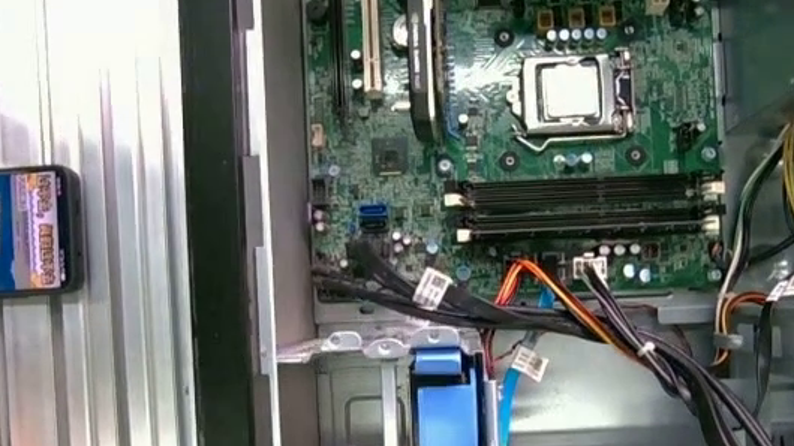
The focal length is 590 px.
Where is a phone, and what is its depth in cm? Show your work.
Pixel: (24, 244)
Endpoints: (25, 168), (25, 295)
Size in the image = 295 - 168 = 127 px
Physical size: about 7.9 cm
Depth = focal length * physical size / size in the image = 590 * 7.9 / 127 = 36.7 cm
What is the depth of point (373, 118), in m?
0.354
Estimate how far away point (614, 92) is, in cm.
34.9
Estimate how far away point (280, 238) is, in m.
0.289
